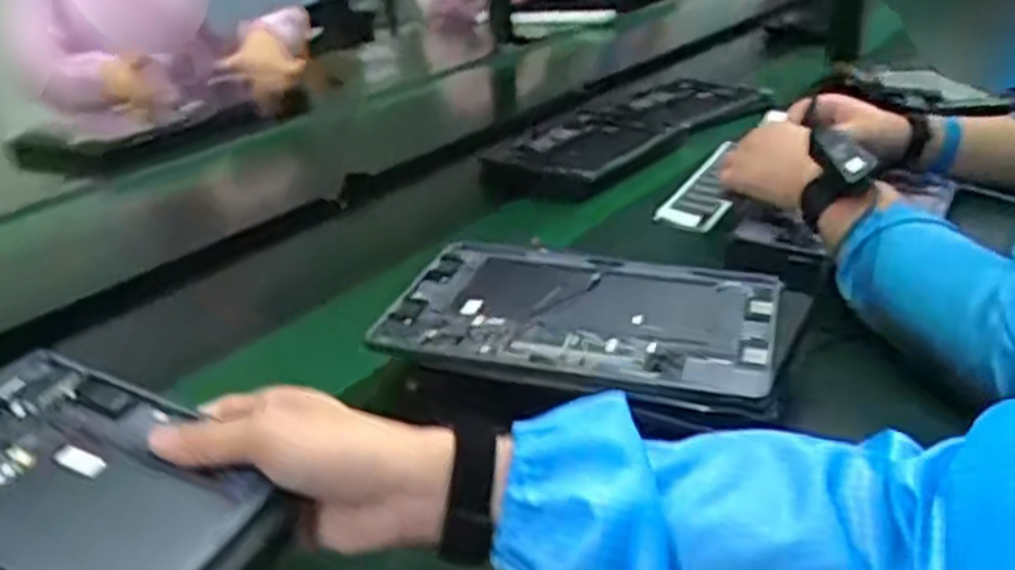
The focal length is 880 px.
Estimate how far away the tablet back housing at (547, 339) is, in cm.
60.6
